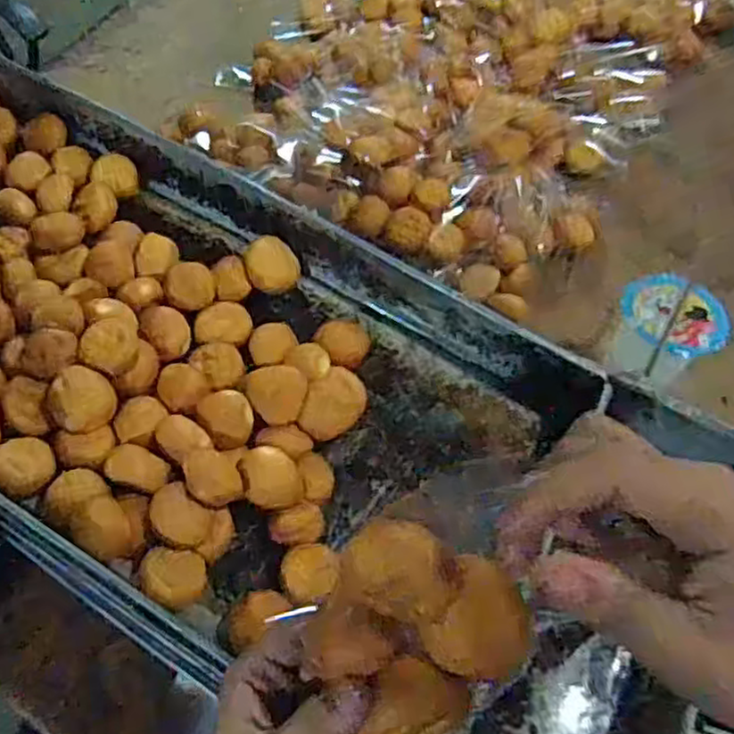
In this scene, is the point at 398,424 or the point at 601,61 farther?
the point at 601,61

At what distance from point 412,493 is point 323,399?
11.3 centimetres

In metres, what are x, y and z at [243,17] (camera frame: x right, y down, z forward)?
(-0.216, -0.608, 1.200)

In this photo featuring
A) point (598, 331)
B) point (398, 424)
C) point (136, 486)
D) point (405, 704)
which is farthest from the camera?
point (598, 331)

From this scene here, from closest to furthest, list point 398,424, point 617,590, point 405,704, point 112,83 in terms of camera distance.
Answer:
point 617,590, point 405,704, point 398,424, point 112,83

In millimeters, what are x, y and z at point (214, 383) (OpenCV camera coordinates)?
(-135, 13, 612)

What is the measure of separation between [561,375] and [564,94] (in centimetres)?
55.2

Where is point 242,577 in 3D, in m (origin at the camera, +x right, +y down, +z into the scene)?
(-0.102, 0.165, 0.565)

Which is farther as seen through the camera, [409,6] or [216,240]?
[409,6]

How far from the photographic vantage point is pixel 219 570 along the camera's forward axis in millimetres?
559

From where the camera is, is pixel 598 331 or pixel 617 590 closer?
pixel 617 590

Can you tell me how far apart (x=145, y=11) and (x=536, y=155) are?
29.17 inches

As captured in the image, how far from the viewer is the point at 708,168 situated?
1003mm

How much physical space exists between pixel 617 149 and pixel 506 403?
48.8 centimetres

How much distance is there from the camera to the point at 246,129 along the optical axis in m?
0.968

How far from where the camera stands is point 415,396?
67.2cm

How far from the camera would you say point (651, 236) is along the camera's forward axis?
96.6 cm

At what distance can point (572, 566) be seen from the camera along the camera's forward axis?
0.262 meters

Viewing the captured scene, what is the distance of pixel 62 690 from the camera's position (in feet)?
2.032

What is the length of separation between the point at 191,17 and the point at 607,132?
702 mm

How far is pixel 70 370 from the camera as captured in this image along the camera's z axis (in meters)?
0.548

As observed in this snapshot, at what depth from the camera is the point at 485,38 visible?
1081 mm

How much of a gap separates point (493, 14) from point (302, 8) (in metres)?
0.315
